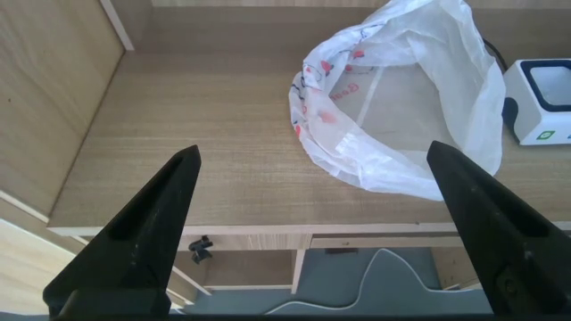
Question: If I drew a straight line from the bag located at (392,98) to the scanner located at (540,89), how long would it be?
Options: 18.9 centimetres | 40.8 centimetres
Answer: 18.9 centimetres

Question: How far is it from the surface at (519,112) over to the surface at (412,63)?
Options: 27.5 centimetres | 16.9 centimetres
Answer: 16.9 centimetres

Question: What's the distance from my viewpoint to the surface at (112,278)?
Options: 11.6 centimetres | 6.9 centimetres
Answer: 6.9 centimetres

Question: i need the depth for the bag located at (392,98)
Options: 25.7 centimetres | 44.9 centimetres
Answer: 44.9 centimetres

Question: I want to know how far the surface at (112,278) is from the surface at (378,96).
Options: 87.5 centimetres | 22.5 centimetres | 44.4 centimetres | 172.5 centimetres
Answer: 44.4 centimetres

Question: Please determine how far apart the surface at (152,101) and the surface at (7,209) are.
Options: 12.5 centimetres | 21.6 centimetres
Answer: 21.6 centimetres

